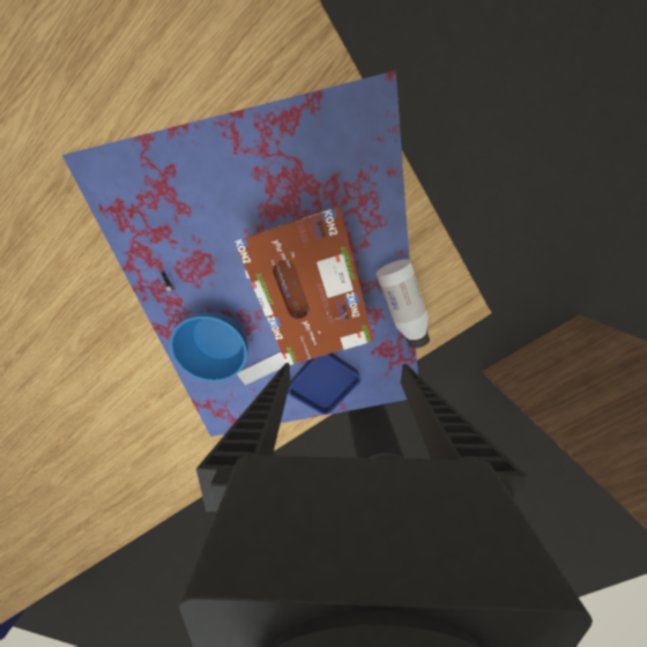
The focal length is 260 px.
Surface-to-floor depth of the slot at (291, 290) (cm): 1.5 centimeters
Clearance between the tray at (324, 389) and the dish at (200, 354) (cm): 7.9 centimeters
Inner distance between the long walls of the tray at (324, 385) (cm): 7.5 centimeters
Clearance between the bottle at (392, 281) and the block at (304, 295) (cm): 2.7 centimeters
